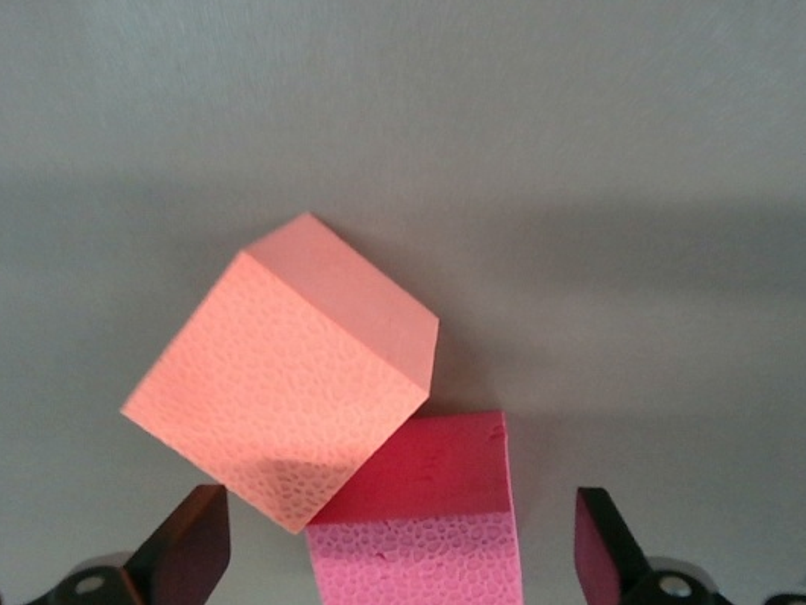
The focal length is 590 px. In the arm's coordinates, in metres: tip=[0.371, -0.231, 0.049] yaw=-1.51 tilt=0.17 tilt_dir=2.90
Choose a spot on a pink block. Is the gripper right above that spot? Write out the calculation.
Pink block: pixel (300, 364)
Spot straight below the gripper: (401, 521)
Offset right in the picture ≈ -0.023 m
Offset up in the picture ≈ 0.048 m
Picture right, in the arm's axes = (cos(yaw), sin(yaw)) = (cos(-1.51), sin(-1.51)) = (0.061, -0.998)
Picture up, in the arm's axes = (-sin(yaw), cos(yaw)) = (0.998, 0.061)
Move = offset right × picture right + offset up × picture up = -0.023 × (0.061, -0.998) + 0.048 × (0.998, 0.061) = (0.047, 0.026) m
New position = tip + move = (0.371, -0.231) + (0.047, 0.026) = (0.418, -0.205) m
Length of the move = √(0.047² + 0.026²) = 0.054 m
Lined up (within 0.02 m)? 0.054 ≥ 0.02, so no
